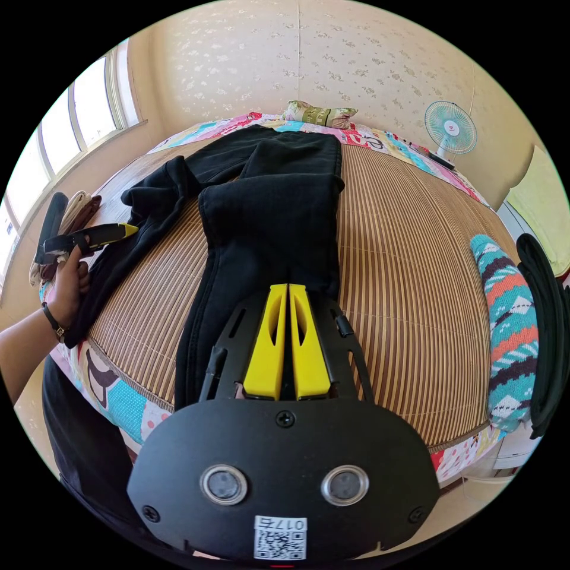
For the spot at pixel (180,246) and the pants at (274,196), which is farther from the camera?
spot at pixel (180,246)

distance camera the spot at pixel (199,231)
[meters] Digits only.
0.266

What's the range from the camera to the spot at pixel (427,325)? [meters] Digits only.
0.182

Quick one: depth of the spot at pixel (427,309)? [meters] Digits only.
0.194

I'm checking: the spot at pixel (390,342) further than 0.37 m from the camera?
no

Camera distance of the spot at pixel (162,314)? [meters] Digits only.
0.192

